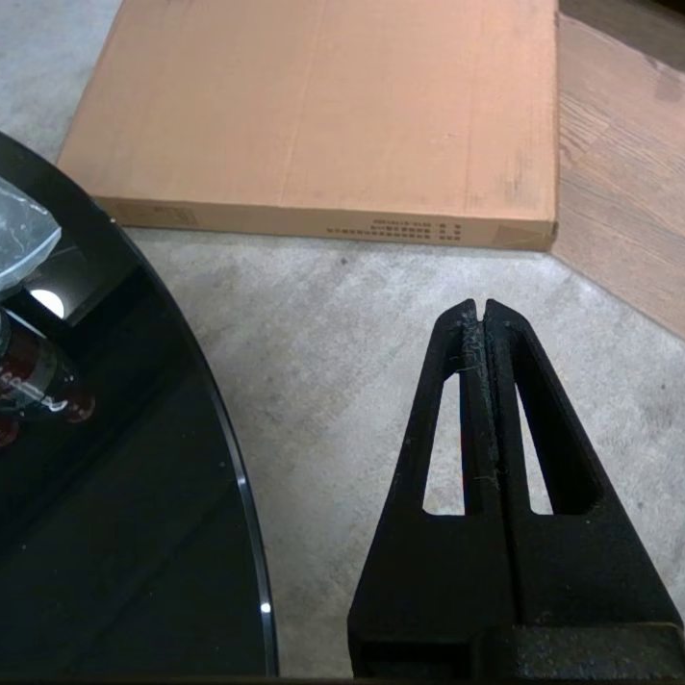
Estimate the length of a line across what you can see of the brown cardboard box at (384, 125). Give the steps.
Physical size ≈ 69.8 cm
Edge pixels: (71, 125), (556, 125)
Size in the image = 556 - 71 = 485 px
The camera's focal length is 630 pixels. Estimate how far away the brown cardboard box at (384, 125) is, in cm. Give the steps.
Depth = focal length · physical size / size in the image = 630 · 69.8 / 485 = 90.7 cm
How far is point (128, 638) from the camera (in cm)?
29.9
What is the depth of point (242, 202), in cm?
84.6
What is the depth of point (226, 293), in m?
0.873
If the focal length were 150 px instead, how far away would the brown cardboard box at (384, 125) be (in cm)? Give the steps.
Depth = focal length · physical size / size in the image = 150 · 69.8 / 485 = 21.6 cm
